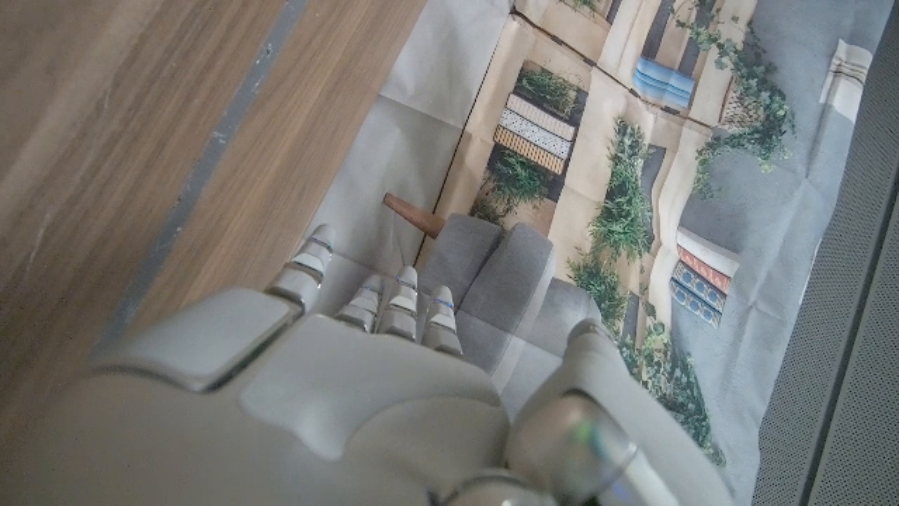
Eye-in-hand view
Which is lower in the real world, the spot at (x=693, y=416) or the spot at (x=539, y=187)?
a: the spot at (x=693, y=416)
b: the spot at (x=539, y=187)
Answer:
b
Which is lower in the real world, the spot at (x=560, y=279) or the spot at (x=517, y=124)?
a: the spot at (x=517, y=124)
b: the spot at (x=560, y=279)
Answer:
a
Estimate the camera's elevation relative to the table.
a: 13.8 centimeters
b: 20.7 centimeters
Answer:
a
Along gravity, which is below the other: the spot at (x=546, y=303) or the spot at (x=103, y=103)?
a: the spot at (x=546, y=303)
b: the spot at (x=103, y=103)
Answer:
b
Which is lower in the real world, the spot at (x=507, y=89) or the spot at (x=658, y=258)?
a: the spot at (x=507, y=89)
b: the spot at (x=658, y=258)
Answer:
a
